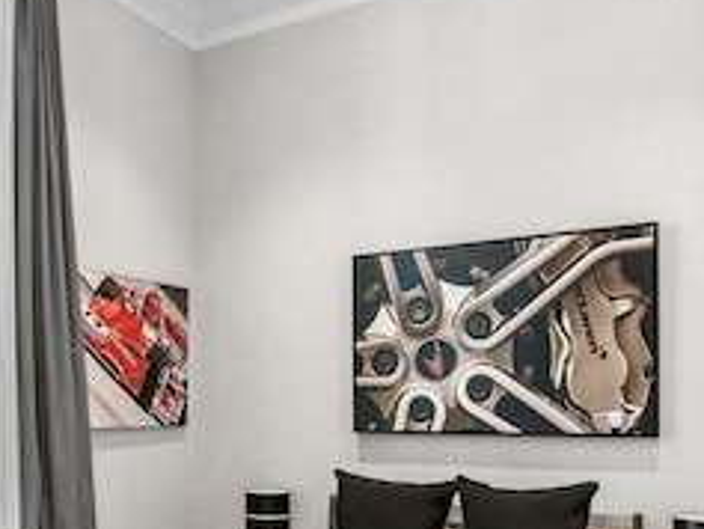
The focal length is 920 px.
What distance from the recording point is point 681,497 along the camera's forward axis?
421 cm

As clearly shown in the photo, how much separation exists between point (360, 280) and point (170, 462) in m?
1.41

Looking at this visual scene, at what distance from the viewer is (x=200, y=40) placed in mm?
5502

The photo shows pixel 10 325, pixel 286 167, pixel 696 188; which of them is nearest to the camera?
pixel 10 325

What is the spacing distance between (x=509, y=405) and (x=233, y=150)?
6.80 ft

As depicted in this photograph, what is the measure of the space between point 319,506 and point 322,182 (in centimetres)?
171

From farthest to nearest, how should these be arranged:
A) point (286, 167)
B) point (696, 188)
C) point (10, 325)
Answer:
point (286, 167), point (696, 188), point (10, 325)

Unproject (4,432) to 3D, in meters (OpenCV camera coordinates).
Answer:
(-1.44, 0.69, 3.60)

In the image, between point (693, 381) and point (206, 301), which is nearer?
point (693, 381)

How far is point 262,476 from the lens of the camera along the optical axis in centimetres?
496

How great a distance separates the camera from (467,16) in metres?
4.89

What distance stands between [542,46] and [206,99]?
71.4 inches

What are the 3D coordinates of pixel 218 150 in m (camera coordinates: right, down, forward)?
(-0.78, -0.64, 5.36)

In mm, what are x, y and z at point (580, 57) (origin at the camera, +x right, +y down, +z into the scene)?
(957, -889, 4671)

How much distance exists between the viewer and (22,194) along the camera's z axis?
3.87 m

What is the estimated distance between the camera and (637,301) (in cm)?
436

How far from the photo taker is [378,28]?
5.06 m

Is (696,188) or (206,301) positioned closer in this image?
(696,188)

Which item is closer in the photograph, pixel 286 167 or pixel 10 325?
pixel 10 325

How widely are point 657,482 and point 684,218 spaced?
112 cm

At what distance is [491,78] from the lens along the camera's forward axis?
4.81 metres

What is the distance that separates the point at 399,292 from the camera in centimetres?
479

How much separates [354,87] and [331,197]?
22.2 inches
